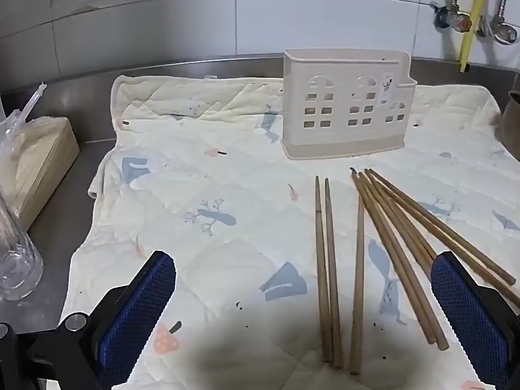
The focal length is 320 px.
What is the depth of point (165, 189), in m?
0.37
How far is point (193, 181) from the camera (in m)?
0.39
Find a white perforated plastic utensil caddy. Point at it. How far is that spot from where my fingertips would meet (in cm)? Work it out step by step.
Where the fingertips would meet: pixel (302, 247), depth ≈ 13.1 cm
White perforated plastic utensil caddy: pixel (347, 100), depth ≈ 41.2 cm
Forward = object depth − fingertip depth = 41.2 − 13.1 = 28.1 cm
Right of the fingertips ≈ 5.8 cm
Down from the fingertips ≈ -11.9 cm
Distance = √(forward² + right² + down²) = √(28.1² + 5.8² + (-11.9)²) = 31.1 cm
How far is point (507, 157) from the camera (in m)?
0.48
